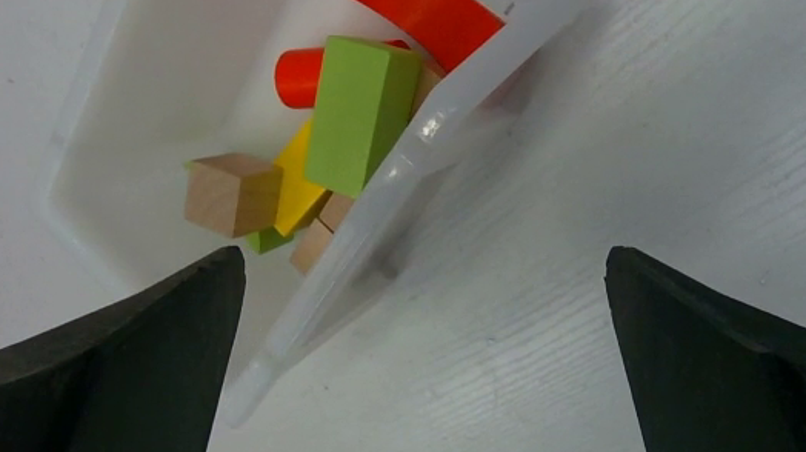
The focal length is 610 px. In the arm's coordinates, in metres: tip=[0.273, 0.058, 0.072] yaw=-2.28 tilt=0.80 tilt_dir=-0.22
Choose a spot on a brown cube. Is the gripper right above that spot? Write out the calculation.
Brown cube: pixel (234, 186)
Where the gripper would land: (530, 189)
Offset right in the picture ≈ -0.091 m
Offset up in the picture ≈ 0.003 m
Picture right, in the arm's axes = (cos(yaw), sin(yaw)) = (cos(-2.28), sin(-2.28)) = (-0.651, -0.759)
Picture up, in the arm's axes = (-sin(yaw), cos(yaw)) = (0.759, -0.651)
Move = offset right × picture right + offset up × picture up = -0.091 × (-0.651, -0.759) + 0.003 × (0.759, -0.651) = (0.062, 0.067) m
Target = tip + move = (0.273, 0.058) + (0.062, 0.067) = (0.335, 0.125) m
Distance to move = √(0.062² + 0.067²) = 0.091 m
Lined up (within 0.02 m)? 0.091 ≥ 0.02, so no
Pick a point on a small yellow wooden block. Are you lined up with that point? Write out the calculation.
Small yellow wooden block: pixel (303, 197)
Where the gripper would land: (530, 189)
Offset right in the picture ≈ -0.078 m
Offset up in the picture ≈ -0.003 m
Picture right, in the arm's axes = (cos(yaw), sin(yaw)) = (cos(-2.28), sin(-2.28)) = (-0.651, -0.759)
Picture up, in the arm's axes = (-sin(yaw), cos(yaw)) = (0.759, -0.651)
Move = offset right × picture right + offset up × picture up = -0.078 × (-0.651, -0.759) + (-0.003) × (0.759, -0.651) = (0.049, 0.061) m
Target = tip + move = (0.273, 0.058) + (0.049, 0.061) = (0.322, 0.119) m
Distance to move = √(0.049² + 0.061²) = 0.078 m
Lined up (within 0.02 m)? 0.078 ≥ 0.02, so no
